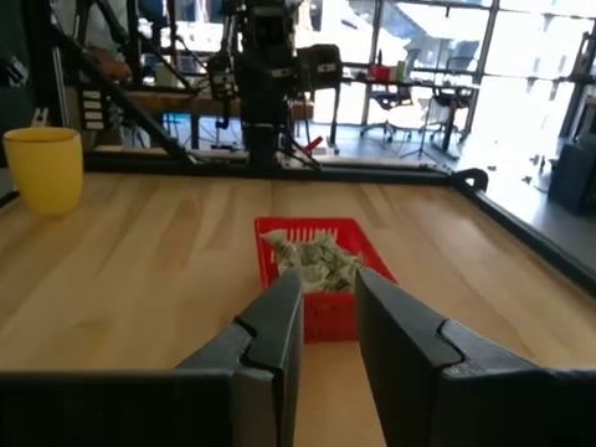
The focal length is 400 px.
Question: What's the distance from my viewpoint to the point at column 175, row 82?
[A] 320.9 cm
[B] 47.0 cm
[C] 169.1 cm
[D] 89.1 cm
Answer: [C]

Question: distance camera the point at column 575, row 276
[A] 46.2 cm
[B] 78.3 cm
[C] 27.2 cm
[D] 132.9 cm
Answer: [A]

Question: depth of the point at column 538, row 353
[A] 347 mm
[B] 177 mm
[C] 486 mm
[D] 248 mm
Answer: [A]

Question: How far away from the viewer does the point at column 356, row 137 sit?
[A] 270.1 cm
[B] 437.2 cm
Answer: [B]

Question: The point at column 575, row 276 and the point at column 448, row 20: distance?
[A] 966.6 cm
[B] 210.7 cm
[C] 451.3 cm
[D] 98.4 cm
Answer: [C]

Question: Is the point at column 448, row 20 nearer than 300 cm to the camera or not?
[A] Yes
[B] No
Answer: [B]

